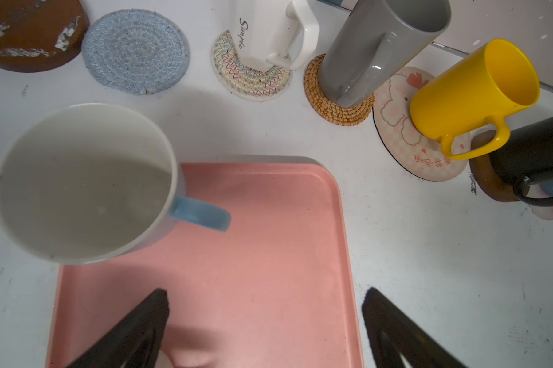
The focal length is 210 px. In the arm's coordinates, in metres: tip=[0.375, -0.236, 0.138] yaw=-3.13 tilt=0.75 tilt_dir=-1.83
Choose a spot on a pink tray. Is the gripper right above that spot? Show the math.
Pink tray: pixel (257, 284)
Going straight down, the gripper lands at: (231, 265)
Error right in the image ~ 0.027 m
Error up in the image ~ -0.018 m
Image right, in the arm's axes = (cos(yaw), sin(yaw)) = (cos(-3.13), sin(-3.13)) = (-1.000, -0.012)
Image up, in the arm's axes = (-sin(yaw), cos(yaw)) = (0.012, -1.000)
Move = error right * image right + error up * image up = 0.027 * (-1.000, -0.012) + (-0.018) * (0.012, -1.000) = (-0.027, 0.018) m
Goal = tip + move = (0.375, -0.236) + (-0.027, 0.018) = (0.348, -0.218) m
Distance to move = sqrt((-0.027)**2 + 0.018**2) = 0.032 m
Lined up (within 0.02 m)? 0.032 >= 0.02, so no
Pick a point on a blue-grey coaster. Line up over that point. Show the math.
Blue-grey coaster: pixel (135, 47)
Going straight down, the gripper lands at: (231, 265)
Error right in the image ~ -0.118 m
Error up in the image ~ 0.221 m
Image right, in the arm's axes = (cos(yaw), sin(yaw)) = (cos(-3.13), sin(-3.13)) = (-1.000, -0.012)
Image up, in the arm's axes = (-sin(yaw), cos(yaw)) = (0.012, -1.000)
Move = error right * image right + error up * image up = -0.118 * (-1.000, -0.012) + 0.221 * (0.012, -1.000) = (0.121, -0.220) m
Goal = tip + move = (0.375, -0.236) + (0.121, -0.220) = (0.496, -0.456) m
Distance to move = sqrt(0.121**2 + (-0.220)**2) = 0.251 m
Already lined up (within 0.02 m)? 0.251 >= 0.02, so no
